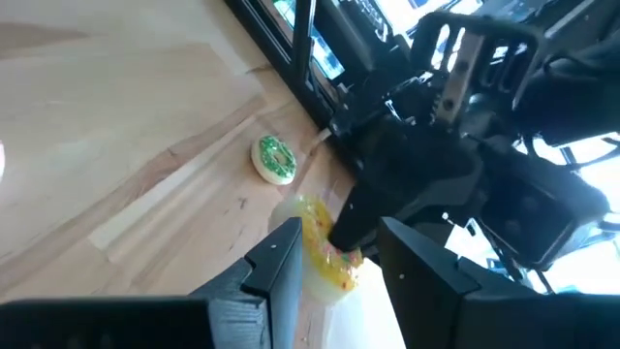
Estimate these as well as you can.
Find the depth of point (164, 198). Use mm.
Close to 195 millimeters.

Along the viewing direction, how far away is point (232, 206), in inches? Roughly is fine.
9 inches from the camera.

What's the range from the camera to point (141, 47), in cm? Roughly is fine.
Somewhere near 24 centimeters.

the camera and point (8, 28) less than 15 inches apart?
yes

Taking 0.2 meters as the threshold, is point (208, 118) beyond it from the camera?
yes

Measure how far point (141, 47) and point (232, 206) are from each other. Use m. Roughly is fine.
Around 0.14 meters.

